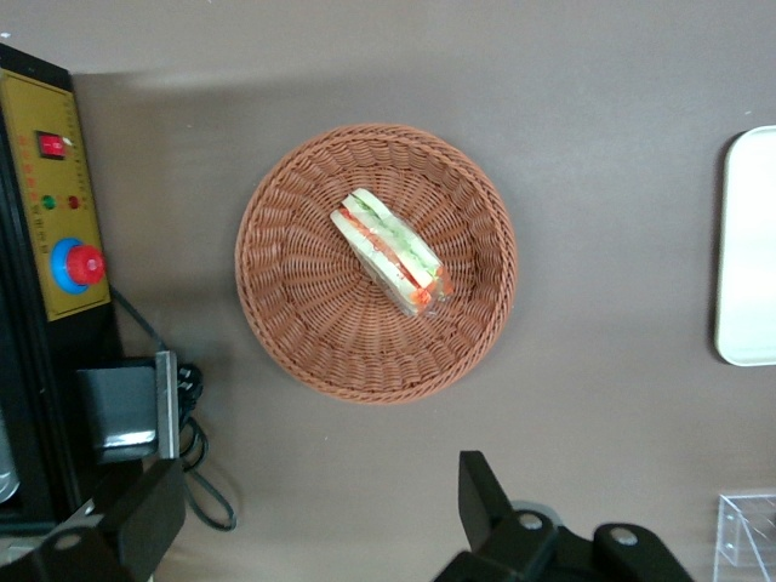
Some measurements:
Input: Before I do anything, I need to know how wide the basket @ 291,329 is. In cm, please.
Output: ~29.1 cm.
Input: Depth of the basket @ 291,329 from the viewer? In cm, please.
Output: ~53.5 cm.
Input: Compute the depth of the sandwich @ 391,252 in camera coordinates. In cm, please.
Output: ~43.4 cm.
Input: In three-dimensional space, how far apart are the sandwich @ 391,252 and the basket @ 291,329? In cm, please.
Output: ~17.0 cm.
